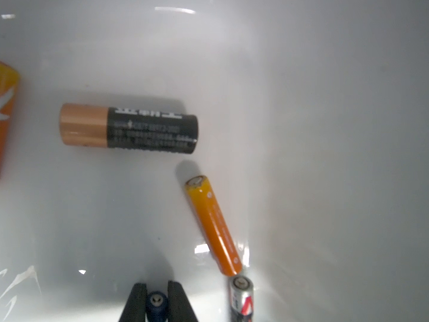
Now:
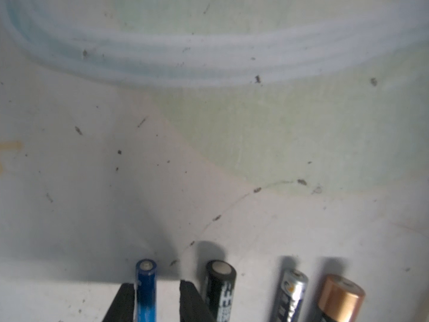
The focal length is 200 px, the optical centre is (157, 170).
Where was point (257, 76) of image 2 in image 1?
out of view
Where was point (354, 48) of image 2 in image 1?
out of view
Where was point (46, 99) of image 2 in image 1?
out of view
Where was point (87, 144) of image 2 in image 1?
out of view
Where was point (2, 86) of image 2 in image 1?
out of view
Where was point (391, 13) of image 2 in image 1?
out of view
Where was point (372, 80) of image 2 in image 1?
out of view
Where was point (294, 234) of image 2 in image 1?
out of view
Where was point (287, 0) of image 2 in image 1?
out of view
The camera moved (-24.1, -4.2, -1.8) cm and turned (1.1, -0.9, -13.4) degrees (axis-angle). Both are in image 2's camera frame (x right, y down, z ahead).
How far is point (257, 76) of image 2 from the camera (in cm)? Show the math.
In image 1: out of view, so can't triangulate
Depth by eye: about 8.5 cm
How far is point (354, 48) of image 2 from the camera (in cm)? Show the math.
In image 1: out of view, so can't triangulate
Depth by eye: about 8.3 cm
